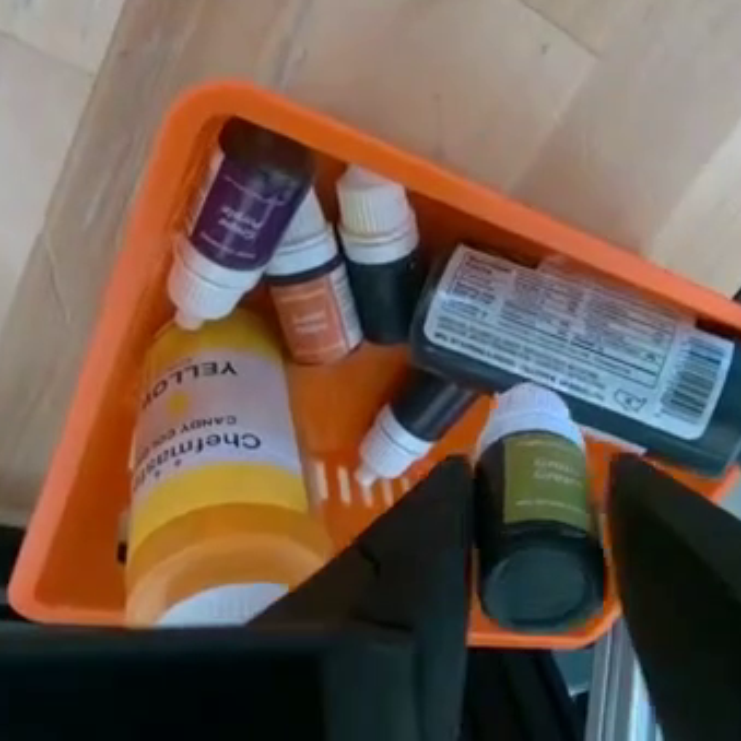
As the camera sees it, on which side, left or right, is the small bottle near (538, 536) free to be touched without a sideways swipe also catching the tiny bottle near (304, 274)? right
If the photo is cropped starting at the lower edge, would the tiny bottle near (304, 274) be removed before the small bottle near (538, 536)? no
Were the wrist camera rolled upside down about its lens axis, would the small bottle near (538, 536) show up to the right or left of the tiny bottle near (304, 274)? left
